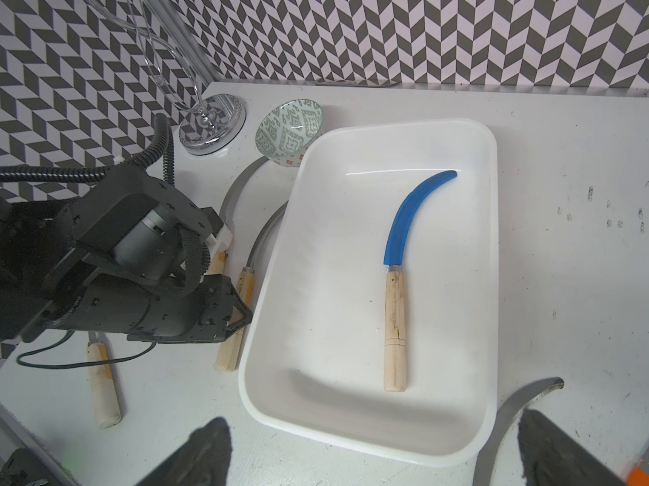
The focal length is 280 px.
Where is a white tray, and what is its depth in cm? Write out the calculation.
Pixel: (310, 376)
Endpoints: (367, 452), (370, 126)
Span in pixels = √((370 − 367)² + (452 − 126)²) = 326 px
Physical span ≈ 35.7 cm
Depth = focal length × physical span / span in pixels = 280 × 35.7 / 326 = 30.7 cm
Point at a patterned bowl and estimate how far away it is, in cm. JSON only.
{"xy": [290, 126], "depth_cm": 50.3}
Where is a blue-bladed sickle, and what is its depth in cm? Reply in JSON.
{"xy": [395, 376], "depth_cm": 30.0}
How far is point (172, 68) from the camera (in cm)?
64.1
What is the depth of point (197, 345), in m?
0.391
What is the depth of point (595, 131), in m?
0.384
